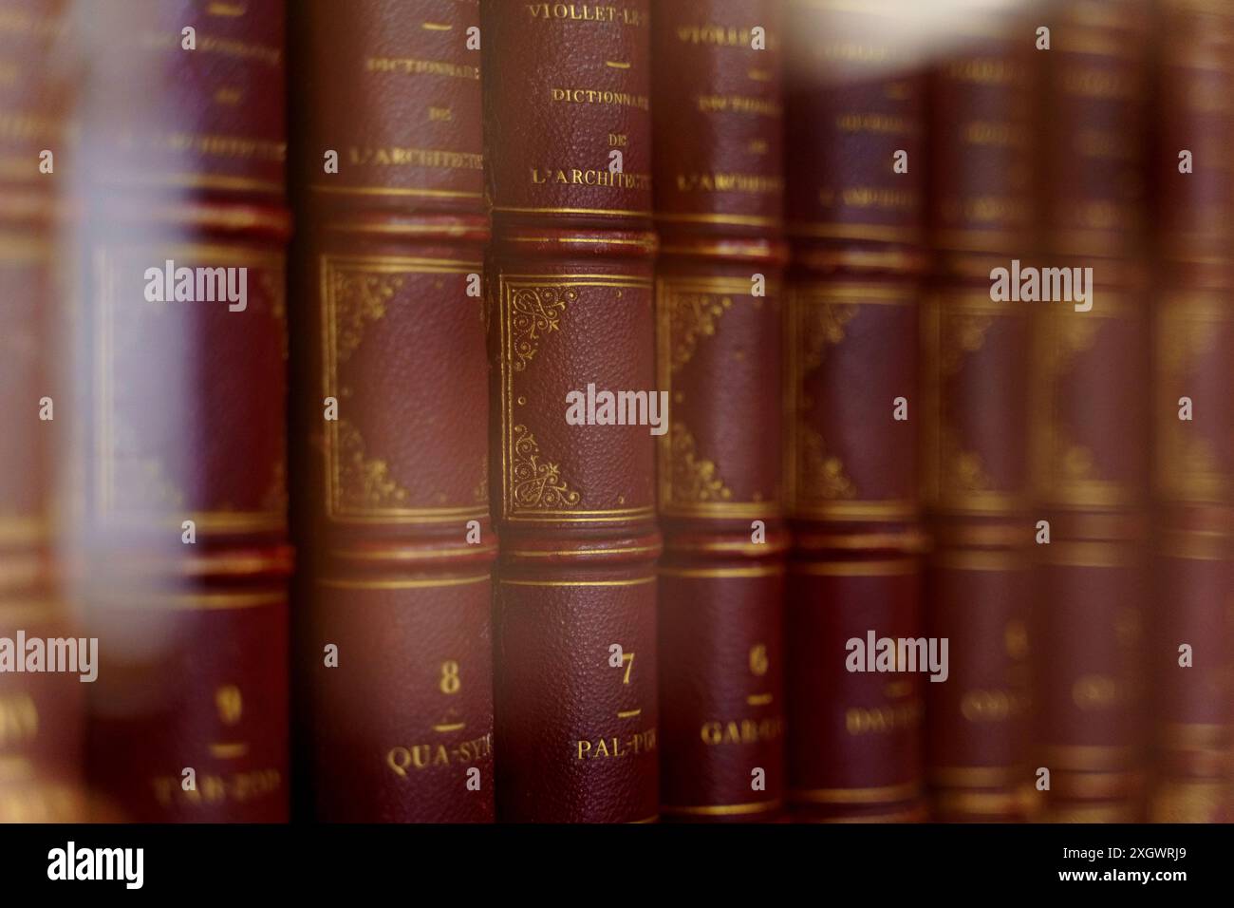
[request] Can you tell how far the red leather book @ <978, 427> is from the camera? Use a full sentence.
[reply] The red leather book @ <978, 427> is at a depth of 35.7 cm.
